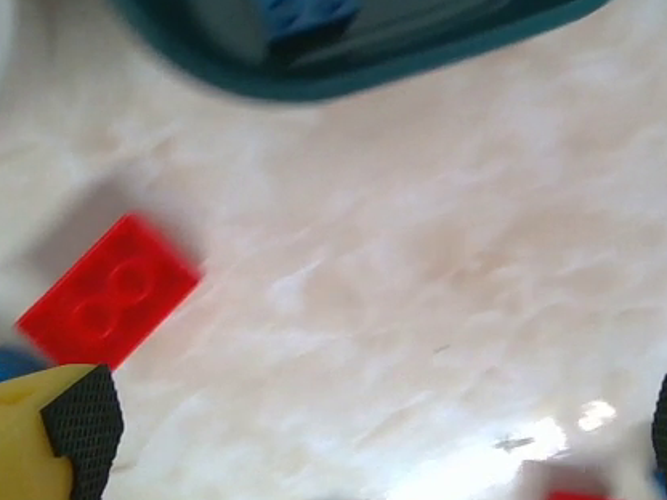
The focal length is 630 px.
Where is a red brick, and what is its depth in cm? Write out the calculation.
Position in the image: (108, 290)
Edges: (51, 359), (171, 240)
Span in the image = √((171 − 51)² + (359 − 240)²) = 169 px
True span ≈ 5.1 cm
Distance from the camera = focal length × true span / span in the image = 630 × 5.1 / 169 = 19.0 cm
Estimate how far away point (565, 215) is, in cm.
24.5
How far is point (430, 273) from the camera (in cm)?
23.5
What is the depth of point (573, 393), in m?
0.245
